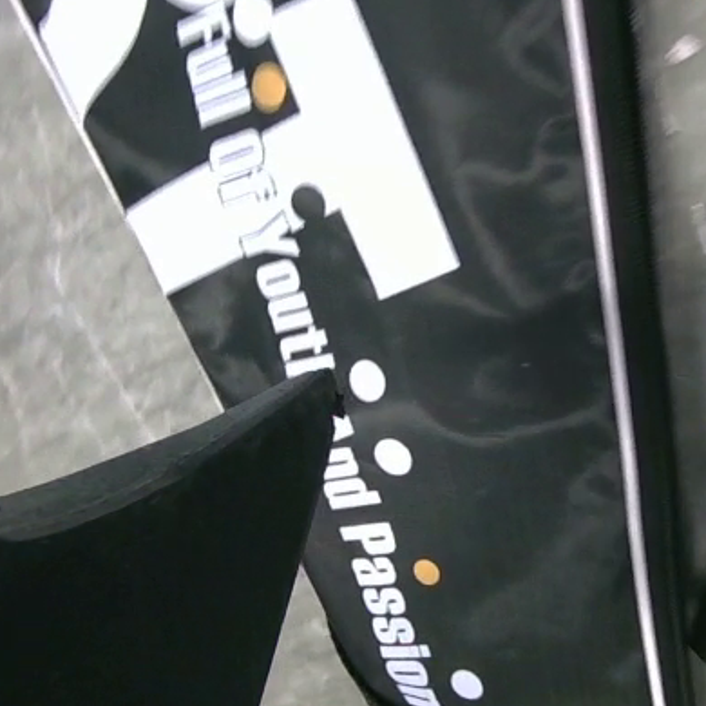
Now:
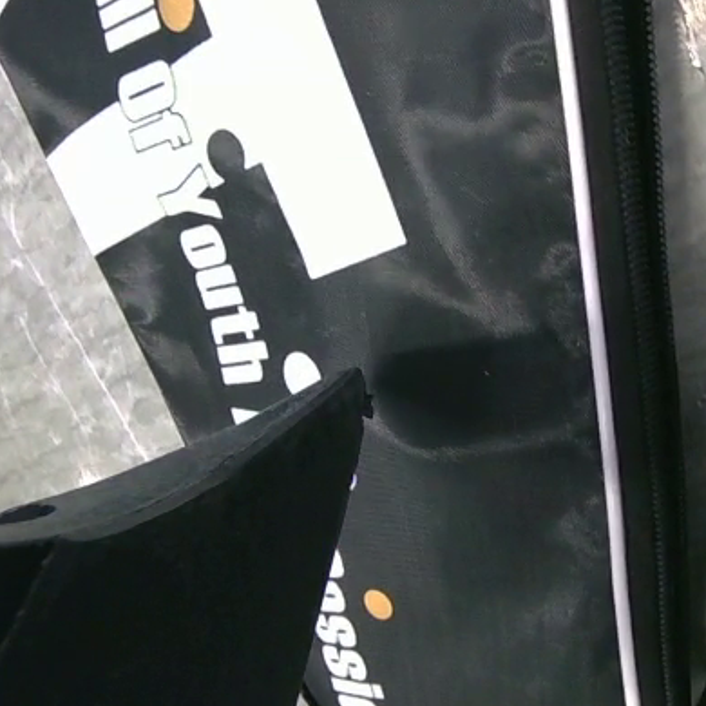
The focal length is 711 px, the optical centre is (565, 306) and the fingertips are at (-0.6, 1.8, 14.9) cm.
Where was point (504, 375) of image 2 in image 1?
[538, 367]
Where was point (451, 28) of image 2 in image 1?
[499, 106]
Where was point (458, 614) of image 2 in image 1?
[499, 573]
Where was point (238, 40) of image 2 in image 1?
[324, 116]
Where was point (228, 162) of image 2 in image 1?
[311, 208]
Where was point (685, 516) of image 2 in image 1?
[674, 467]
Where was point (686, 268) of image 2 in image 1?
[670, 277]
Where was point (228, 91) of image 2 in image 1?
[315, 154]
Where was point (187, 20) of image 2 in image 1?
[278, 100]
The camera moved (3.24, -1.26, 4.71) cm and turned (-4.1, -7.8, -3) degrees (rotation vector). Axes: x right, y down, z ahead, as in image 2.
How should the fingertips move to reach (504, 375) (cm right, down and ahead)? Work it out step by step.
In image 1: (538, 367)
Lens distortion: small
Without the rotation = (538, 367) rotated by (4.1, 7.8, 3) degrees = (633, 317)
Parallax in x = 633 - 504 = 129 px
Pixels from centre = 633 - 565 = 68 px
Depth = (focal length × move right - pixels from centre × move ahead) / parallax = (711 × 3.24 - 68 × 4.71) / 129 = (2303.64 - 320.28) / 129 = 1983.36 / 129 = 15.4 cm
Right of the camera = (x - centre x) × depth / focal length = (504 - 565) × 15.4 / 711 = -1.3 cm
Down from the camera = (y - centre y) × depth / focal length = (375 - 306) × 15.4 / 711 = 1.5 cm
Offset = (right, down, depth) - fingertips = (-1.3, 1.5, 15.4) - (-0.6, 1.8, 14.9) = (-0.7, -0.3, 0.5) cm
Between the fingers? yes
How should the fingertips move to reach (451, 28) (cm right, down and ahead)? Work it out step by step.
In image 1: (499, 106)
Lens distortion: small
Without the rotation = (499, 106) rotated by (4.1, 7.8, 3) degrees = (608, 50)
Parallax in x = 608 - 451 = 157 px
Pixels from centre = 608 - 565 = 43 px
Depth = (focal length × move right - pixels from centre × move ahead) / parallax = (711 × 3.24 - 43 × 4.71) / 157 = (2303.64 - 202.53) / 157 = 2101.11 / 157 = 13.4 cm
Right of the camera = (x - centre x) × depth / focal length = (451 - 565) × 13.4 / 711 = -2.1 cm
Down from the camera = (y - centre y) × depth / focal length = (28 - 306) × 13.4 / 711 = -5.2 cm
Offset = (right, down, depth) - fingertips = (-2.1, -5.2, 13.4) - (-0.6, 1.8, 14.9) = (-1.5, -7.0, -1.5) cm
Between the fingers? no
